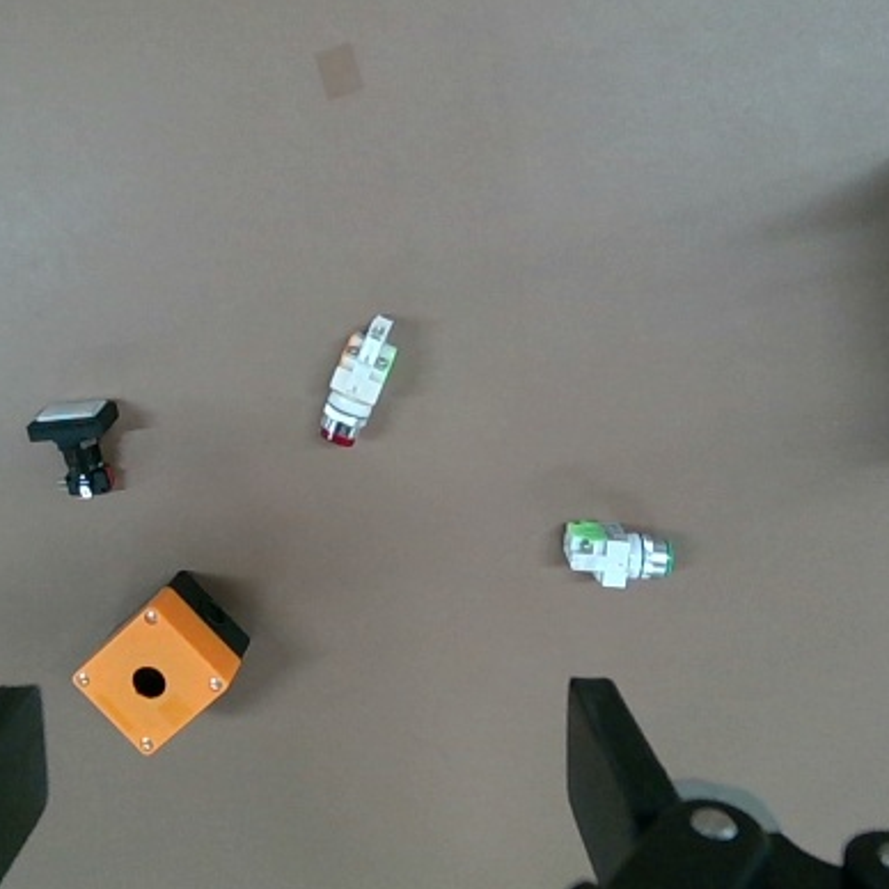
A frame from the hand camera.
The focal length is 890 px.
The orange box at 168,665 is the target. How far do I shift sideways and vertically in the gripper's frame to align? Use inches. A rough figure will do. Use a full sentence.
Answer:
To line the gripper up with the orange box at 168,665 in its own frame, it should move 5in left and 6in down.
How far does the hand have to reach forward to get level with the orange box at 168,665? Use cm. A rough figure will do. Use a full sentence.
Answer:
The orange box at 168,665 lies ahead of the gripper tips, along the gripper axis, by 38cm.
